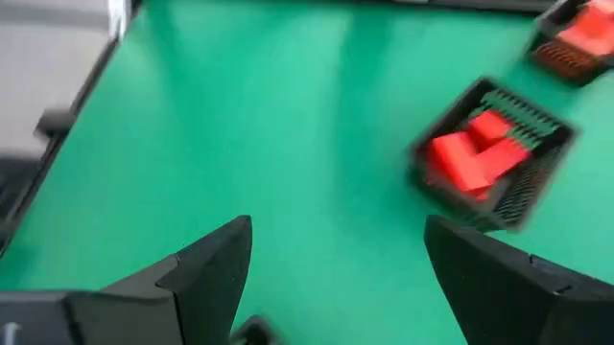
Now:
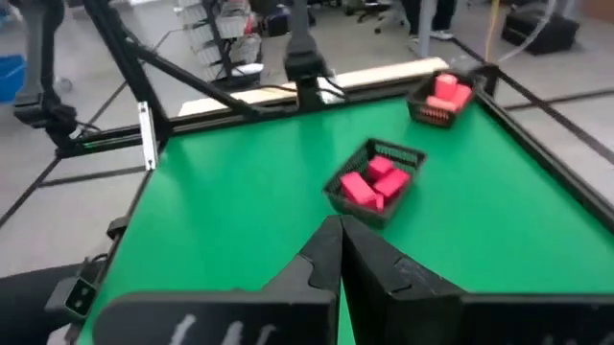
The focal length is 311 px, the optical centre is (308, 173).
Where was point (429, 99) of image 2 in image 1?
[564, 30]
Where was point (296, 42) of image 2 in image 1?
out of view
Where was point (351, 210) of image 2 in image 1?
[439, 191]
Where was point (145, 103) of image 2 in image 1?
out of view
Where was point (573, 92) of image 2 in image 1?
out of view
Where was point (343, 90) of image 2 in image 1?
out of view
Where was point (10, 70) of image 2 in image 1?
out of view
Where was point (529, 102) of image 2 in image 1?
hidden
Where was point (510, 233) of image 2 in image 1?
out of view
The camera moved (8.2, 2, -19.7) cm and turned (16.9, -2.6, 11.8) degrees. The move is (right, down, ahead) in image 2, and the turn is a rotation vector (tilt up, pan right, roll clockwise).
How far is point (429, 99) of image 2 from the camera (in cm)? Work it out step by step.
Same point in image 1: (564, 30)
Lens distortion: small
Corrected for the turn = (564, 30) rotated by (-16.9, 2.6, -11.8) degrees = (536, 81)
Shift in x = 536 - 429 = 107 px
Pixels from centre = 536 - 308 = 228 px
Depth = (focal length * move right - pixels from centre * move ahead) / shift = (311 * 8.2 - 228 * (-19.7)) / 107 = (2550.2 - (-4491.6)) / 107 = 7041.8 / 107 = 65.8 cm
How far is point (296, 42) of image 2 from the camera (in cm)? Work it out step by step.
Same point in image 1: out of view, so can't triangulate
Depth by eye: about 66.2 cm
